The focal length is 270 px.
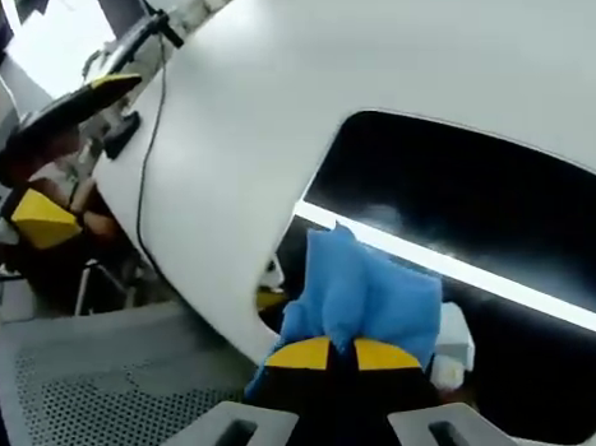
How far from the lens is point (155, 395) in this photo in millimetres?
128

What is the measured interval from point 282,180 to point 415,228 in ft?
0.32

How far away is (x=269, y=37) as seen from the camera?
303 millimetres

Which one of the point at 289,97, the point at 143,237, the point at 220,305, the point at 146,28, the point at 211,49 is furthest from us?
the point at 146,28

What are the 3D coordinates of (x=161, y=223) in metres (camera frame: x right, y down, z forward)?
(-0.137, 0.001, 0.245)

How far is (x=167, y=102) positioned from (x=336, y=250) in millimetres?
395

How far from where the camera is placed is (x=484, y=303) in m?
0.10

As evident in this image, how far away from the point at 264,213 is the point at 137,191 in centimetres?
22.1

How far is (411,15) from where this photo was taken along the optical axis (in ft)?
0.68

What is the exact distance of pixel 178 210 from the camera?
0.24 m

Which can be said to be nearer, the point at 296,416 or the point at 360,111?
the point at 296,416

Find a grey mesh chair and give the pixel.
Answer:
(84, 417)

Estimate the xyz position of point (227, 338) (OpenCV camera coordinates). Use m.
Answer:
(-0.049, 0.078, 0.167)

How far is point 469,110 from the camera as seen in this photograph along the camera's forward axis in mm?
144

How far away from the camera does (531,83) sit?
126mm

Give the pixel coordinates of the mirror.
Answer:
(480,232)

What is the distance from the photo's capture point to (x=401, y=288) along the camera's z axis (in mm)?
104

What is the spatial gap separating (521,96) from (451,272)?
0.477ft

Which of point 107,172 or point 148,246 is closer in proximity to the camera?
point 148,246
